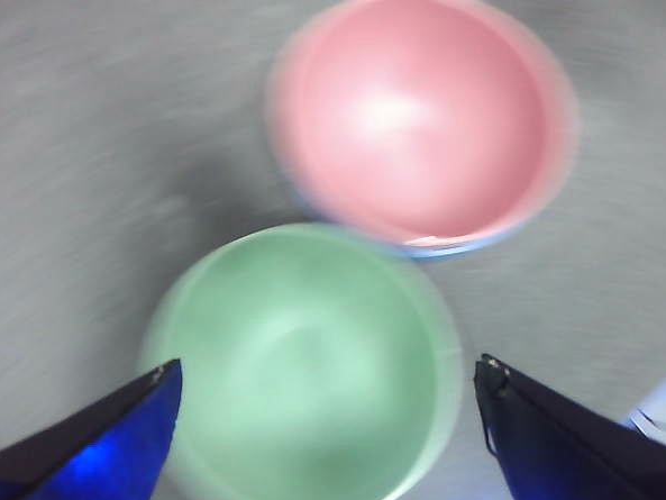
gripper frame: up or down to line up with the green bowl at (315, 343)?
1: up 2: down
2: down
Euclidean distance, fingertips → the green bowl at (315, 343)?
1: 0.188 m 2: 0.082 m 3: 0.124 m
1: 0.188 m
